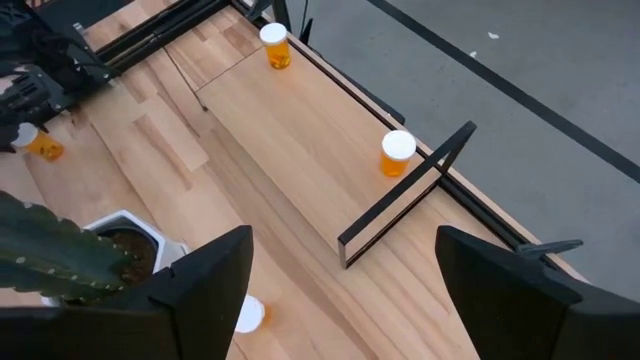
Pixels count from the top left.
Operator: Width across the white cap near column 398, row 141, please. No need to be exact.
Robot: 5cm.
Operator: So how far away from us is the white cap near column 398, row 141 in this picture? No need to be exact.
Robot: 44cm.
